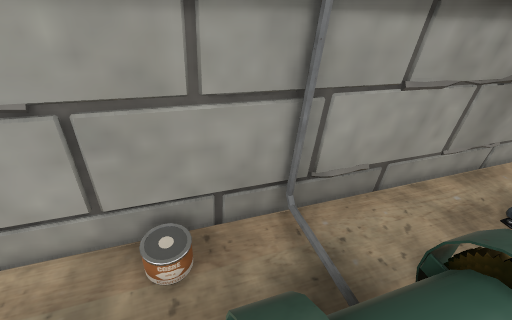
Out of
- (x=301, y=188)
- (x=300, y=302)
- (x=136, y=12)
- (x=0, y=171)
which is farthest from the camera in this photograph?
(x=301, y=188)

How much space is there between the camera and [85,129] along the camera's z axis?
0.37 metres

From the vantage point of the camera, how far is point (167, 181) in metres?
0.46

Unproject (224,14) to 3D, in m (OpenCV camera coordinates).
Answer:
(-0.041, -0.187, 0.351)

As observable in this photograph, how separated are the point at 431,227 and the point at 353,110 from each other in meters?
0.33

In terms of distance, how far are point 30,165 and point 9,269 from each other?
0.21 m

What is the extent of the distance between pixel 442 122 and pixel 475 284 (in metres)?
0.49

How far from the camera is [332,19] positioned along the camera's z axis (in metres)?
0.40

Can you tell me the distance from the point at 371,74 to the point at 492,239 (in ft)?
1.02

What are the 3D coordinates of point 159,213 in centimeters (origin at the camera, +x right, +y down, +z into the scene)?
(-17.6, 9.8, 49.8)

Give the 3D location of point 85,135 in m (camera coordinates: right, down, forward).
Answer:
(-0.234, -0.034, 0.374)

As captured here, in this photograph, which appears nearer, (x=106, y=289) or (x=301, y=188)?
(x=106, y=289)

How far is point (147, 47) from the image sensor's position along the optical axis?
0.34 metres

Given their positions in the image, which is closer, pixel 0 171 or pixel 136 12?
pixel 136 12

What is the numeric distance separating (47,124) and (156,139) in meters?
0.13

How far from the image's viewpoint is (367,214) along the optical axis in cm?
62.1

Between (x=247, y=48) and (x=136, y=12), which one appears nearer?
(x=136, y=12)

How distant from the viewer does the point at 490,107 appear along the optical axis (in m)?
0.67

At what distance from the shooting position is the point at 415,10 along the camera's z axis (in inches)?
17.47

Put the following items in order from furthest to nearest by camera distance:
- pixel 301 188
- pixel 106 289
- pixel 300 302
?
1. pixel 301 188
2. pixel 106 289
3. pixel 300 302

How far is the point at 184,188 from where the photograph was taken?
0.48m

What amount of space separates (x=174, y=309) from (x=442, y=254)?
1.279 ft

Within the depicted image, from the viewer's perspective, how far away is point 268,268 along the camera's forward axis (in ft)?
1.60
